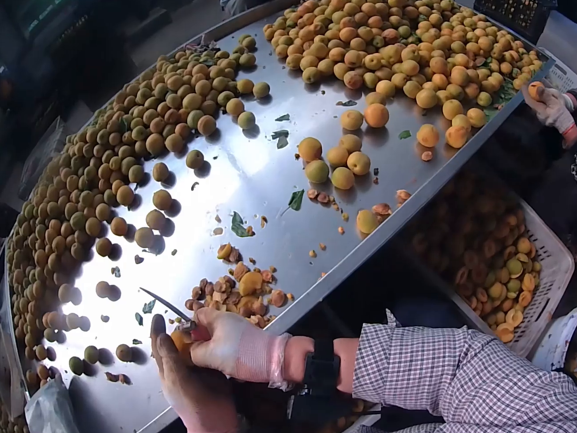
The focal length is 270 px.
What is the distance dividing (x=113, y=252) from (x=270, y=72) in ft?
2.10

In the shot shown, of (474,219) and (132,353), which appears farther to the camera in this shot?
(474,219)

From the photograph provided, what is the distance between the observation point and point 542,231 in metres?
0.49

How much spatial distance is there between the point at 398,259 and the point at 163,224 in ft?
1.74

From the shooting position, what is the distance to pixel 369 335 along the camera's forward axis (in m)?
0.27

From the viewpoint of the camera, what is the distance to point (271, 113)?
62.6cm

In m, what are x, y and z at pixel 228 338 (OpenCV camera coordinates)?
(-0.069, 0.128, 0.268)

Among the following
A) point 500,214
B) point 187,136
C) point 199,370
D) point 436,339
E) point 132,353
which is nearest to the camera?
point 436,339

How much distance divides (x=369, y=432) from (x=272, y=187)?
482mm

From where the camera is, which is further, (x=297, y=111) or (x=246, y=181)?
(x=297, y=111)

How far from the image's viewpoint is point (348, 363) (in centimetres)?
24.5

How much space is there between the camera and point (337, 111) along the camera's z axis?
59.7 cm

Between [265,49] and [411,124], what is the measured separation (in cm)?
55.9

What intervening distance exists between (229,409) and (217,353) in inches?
3.07

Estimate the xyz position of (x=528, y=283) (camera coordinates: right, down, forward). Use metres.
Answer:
(0.639, 0.173, 0.500)

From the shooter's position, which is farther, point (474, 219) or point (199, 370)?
point (474, 219)

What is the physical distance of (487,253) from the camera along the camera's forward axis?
20.23 inches

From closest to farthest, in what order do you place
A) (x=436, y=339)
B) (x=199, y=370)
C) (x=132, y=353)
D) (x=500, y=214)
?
(x=436, y=339) → (x=199, y=370) → (x=132, y=353) → (x=500, y=214)

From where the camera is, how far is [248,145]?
1.960 ft

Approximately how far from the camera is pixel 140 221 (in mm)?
609

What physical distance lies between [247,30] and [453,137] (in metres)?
0.86

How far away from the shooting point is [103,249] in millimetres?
550

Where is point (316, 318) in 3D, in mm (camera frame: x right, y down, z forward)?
(52, 206, 522)
